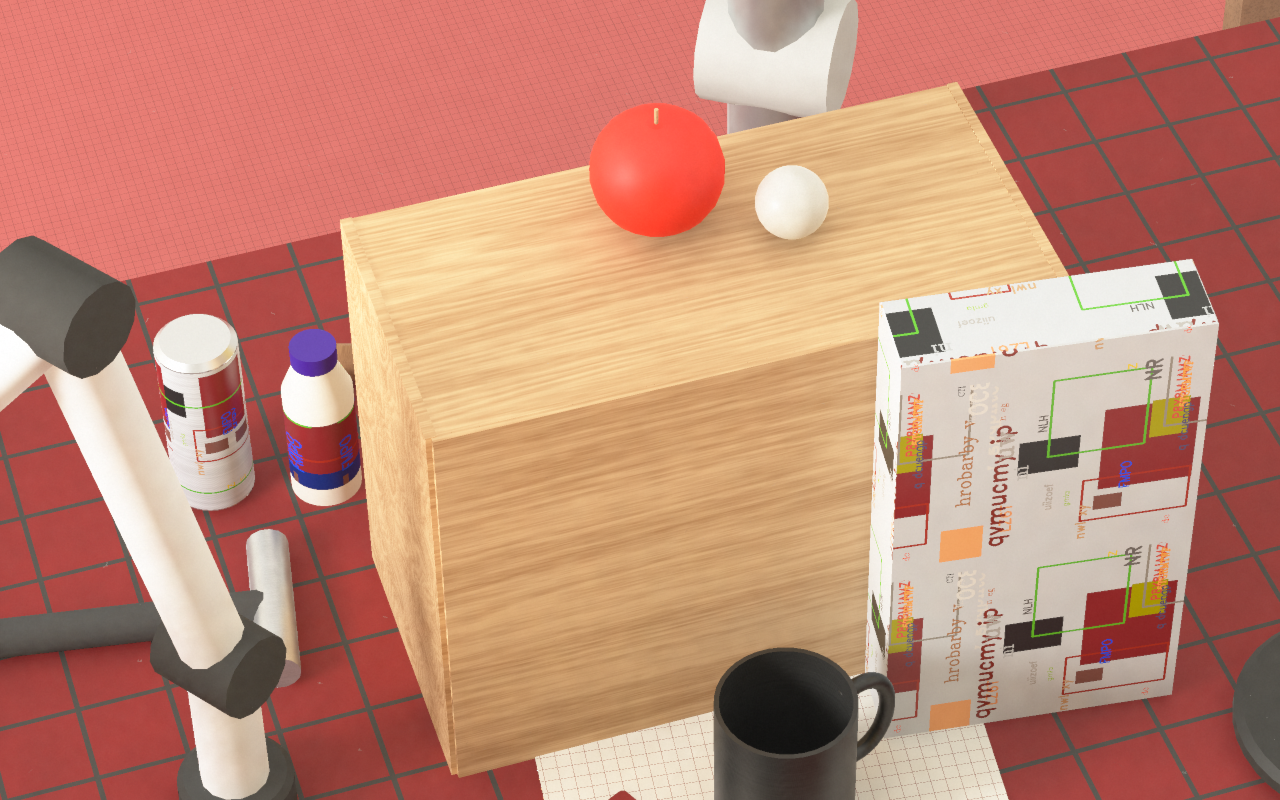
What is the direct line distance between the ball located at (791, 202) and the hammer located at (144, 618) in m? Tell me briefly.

About 0.5 m apart.

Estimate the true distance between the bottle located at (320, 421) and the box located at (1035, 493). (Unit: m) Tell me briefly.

About 0.5 m, straight-line.

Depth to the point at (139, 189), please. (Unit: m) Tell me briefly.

The depth is 4.1 m.

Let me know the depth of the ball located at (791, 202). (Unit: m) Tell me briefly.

Approximately 2.2 m.

